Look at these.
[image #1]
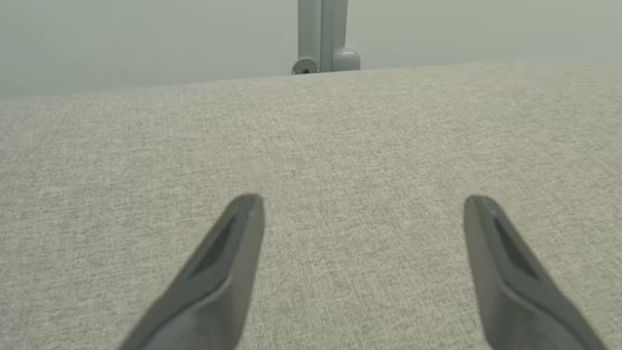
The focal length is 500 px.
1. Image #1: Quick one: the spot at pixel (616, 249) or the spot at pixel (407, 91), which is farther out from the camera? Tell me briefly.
The spot at pixel (407, 91) lies farther out.
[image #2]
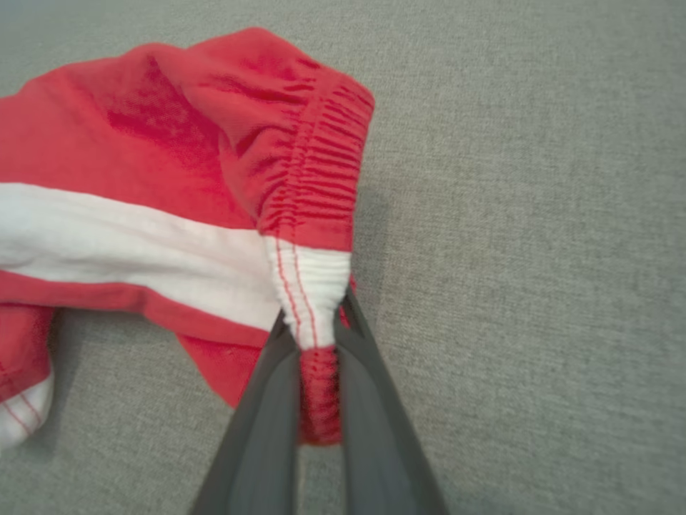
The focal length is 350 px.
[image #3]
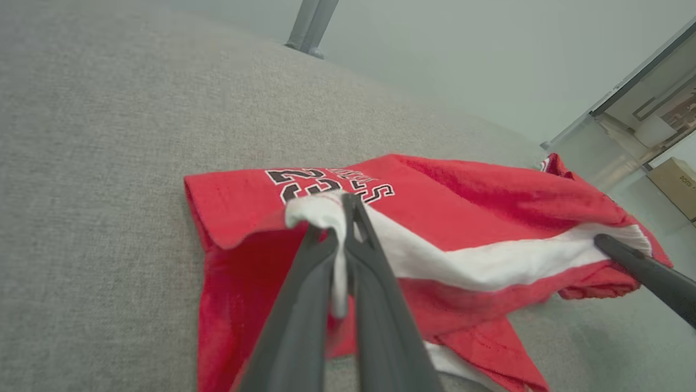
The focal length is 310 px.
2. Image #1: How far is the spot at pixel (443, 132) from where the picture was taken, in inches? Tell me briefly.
Approximately 10.9 inches.
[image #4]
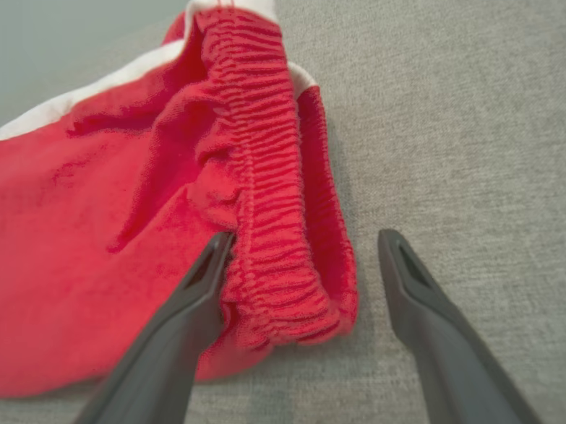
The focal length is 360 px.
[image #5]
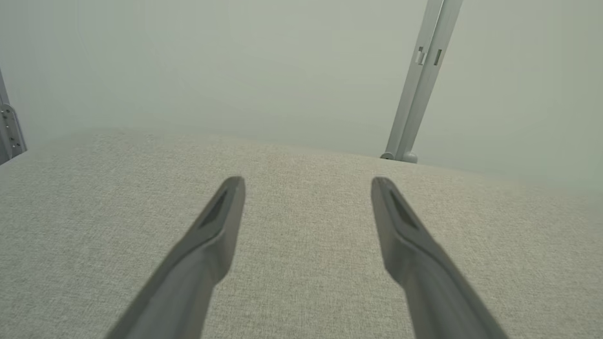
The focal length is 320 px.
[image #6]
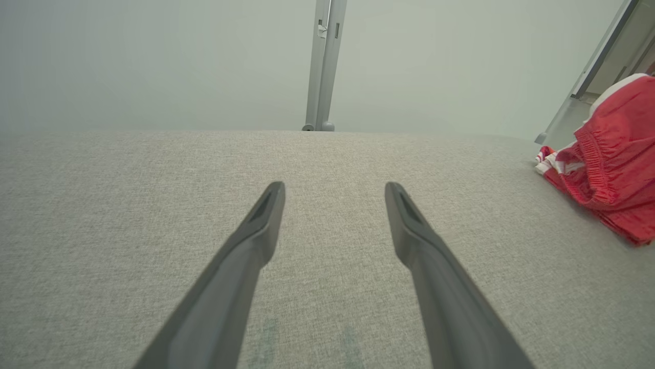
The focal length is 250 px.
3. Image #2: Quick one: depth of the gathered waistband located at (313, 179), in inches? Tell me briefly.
Depth: 3.4 inches.
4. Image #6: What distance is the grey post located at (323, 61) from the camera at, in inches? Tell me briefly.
Roughly 25.2 inches.
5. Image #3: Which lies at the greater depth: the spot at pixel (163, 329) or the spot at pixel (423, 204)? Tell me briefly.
That's the spot at pixel (423, 204).
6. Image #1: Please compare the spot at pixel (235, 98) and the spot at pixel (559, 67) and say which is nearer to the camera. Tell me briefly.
The spot at pixel (235, 98), it seems.
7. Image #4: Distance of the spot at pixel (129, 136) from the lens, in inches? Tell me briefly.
About 6.2 inches.
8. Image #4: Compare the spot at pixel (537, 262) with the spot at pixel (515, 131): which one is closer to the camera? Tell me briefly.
The spot at pixel (537, 262) is closer.
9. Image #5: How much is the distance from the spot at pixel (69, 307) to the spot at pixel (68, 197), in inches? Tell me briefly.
roughly 5.4 inches
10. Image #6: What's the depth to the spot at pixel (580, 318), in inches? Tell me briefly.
7.1 inches from the camera.
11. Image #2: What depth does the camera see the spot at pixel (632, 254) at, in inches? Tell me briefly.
5.0 inches from the camera.
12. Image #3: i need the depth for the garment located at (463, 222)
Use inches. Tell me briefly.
7.4 inches.
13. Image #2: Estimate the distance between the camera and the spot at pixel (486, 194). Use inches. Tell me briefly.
Maybe 5.6 inches.
